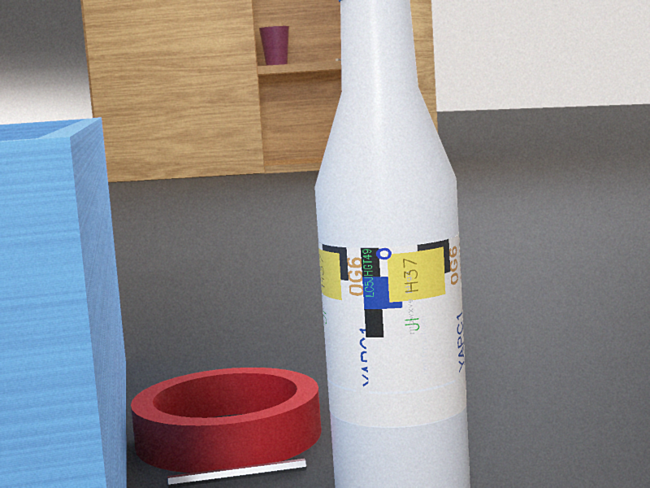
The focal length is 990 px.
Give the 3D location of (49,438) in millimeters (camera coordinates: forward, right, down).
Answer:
(291, -81, 57)

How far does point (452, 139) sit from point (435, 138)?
272.6cm

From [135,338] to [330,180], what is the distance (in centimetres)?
39.8

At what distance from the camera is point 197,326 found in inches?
30.99

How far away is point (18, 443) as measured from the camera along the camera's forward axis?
290 millimetres

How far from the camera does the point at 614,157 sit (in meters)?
2.070

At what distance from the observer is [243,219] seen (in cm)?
145.0

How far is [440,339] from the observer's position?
407mm

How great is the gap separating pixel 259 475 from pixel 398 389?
10.2 centimetres

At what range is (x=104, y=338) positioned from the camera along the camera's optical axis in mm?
382

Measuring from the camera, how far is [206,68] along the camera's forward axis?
2.215m

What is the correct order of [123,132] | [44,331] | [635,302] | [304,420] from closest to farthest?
1. [44,331]
2. [304,420]
3. [635,302]
4. [123,132]

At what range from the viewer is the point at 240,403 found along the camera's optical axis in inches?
22.14

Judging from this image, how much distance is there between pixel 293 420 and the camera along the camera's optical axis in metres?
0.491

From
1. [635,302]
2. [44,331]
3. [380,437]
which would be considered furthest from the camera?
[635,302]

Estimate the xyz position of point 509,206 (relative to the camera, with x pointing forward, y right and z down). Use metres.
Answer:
(1.388, 0.259, -0.052)

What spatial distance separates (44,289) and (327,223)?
0.488 ft

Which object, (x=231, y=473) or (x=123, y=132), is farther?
(x=123, y=132)

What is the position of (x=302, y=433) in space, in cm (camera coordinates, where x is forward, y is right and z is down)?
(49.7, -1.1, 9.5)

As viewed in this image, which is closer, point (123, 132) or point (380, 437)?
point (380, 437)

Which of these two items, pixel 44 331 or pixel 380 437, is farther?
pixel 380 437

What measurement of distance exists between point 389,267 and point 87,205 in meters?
0.122
